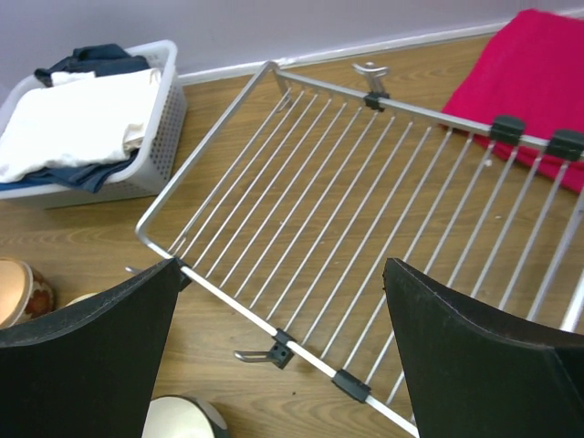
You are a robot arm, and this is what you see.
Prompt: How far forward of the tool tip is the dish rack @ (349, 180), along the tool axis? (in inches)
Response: approximately 11 inches

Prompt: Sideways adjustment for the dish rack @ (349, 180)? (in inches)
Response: right 3 inches

